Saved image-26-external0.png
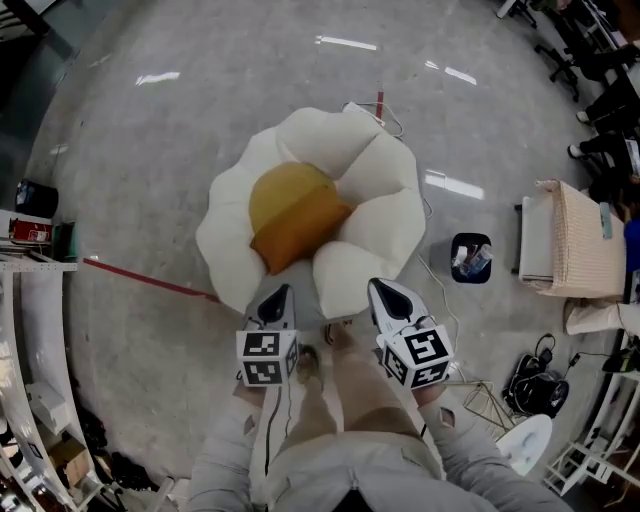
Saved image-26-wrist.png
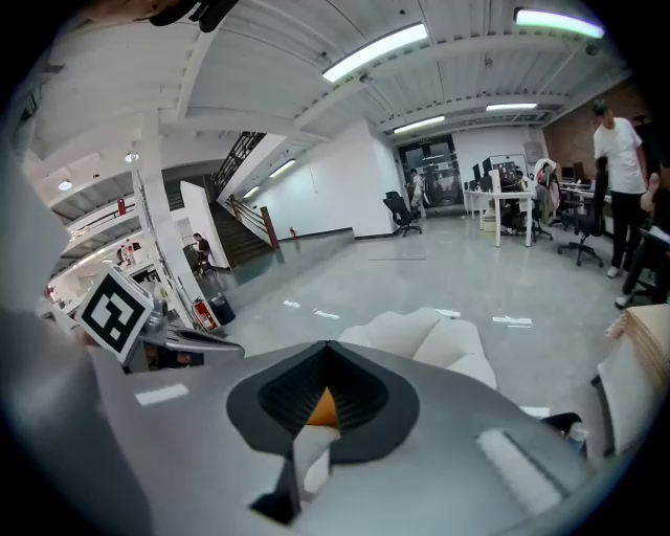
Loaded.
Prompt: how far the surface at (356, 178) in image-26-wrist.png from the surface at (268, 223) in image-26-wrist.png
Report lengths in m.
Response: 2.57m.

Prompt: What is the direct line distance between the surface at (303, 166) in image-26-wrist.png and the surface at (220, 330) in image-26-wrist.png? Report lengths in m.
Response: 4.54m.

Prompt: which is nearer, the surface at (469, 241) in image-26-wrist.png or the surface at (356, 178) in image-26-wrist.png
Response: The surface at (469, 241) in image-26-wrist.png.

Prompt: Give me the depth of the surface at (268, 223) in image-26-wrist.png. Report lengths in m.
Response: 4.07m.

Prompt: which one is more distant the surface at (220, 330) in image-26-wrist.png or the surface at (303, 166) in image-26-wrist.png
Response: The surface at (303, 166) in image-26-wrist.png.

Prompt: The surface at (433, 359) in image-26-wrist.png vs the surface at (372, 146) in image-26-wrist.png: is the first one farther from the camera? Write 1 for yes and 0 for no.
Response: 0

